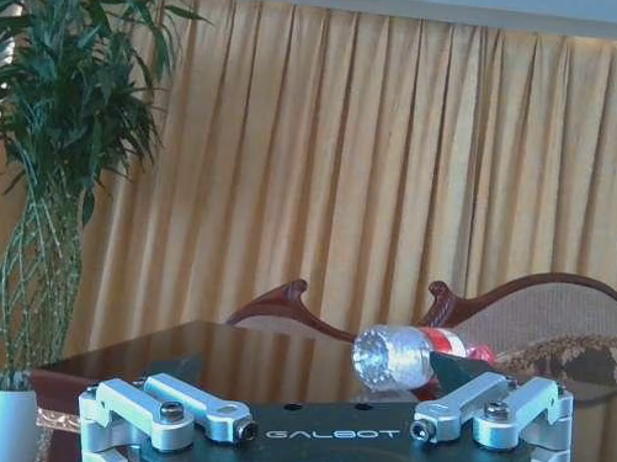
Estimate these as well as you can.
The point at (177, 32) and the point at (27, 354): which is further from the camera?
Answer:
The point at (177, 32).
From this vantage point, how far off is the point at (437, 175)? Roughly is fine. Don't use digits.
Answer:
Two hundred forty-eight centimetres.
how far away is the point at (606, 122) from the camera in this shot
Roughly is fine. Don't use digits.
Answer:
Two hundred fifty-three centimetres.
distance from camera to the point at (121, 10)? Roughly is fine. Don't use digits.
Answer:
Two hundred thirty-four centimetres.
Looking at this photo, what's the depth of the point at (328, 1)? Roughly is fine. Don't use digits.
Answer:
Two hundred fifty-five centimetres.
